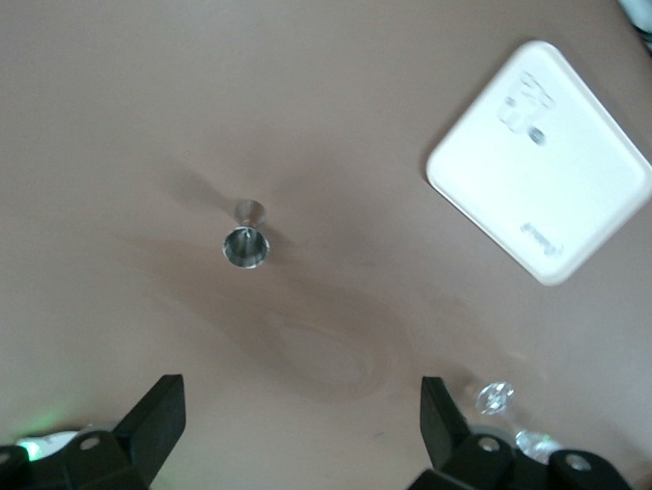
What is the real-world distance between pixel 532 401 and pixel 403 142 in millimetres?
550

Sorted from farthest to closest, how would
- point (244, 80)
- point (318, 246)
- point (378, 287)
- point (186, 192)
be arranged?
point (378, 287)
point (318, 246)
point (186, 192)
point (244, 80)

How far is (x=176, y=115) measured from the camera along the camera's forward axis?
0.477 metres

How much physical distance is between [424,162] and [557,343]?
419mm

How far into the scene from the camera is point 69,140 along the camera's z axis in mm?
471

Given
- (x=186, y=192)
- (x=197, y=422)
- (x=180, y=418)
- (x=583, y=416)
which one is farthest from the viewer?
(x=583, y=416)

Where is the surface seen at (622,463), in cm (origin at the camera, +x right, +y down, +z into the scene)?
(63.0, 46.4, 84.2)

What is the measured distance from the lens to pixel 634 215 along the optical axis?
612mm

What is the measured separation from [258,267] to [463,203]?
302 millimetres

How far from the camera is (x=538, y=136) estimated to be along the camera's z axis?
54.4cm

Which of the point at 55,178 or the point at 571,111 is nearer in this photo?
the point at 55,178

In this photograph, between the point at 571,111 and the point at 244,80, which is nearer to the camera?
the point at 244,80

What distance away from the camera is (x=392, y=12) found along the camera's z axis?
46.6 cm

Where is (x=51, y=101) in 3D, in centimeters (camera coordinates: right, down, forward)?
(-31.1, -16.2, 45.3)

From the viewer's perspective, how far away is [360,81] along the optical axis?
490mm

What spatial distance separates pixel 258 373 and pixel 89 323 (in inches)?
9.99

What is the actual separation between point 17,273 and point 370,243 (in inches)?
18.54

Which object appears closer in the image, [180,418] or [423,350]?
[180,418]

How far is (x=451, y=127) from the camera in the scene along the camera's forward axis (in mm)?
526

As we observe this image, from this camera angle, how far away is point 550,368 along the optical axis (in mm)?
710

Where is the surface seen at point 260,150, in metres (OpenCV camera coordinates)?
(-0.082, -0.119, 0.505)

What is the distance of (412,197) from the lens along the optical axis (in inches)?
21.85

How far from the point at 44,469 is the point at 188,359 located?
53.3 centimetres
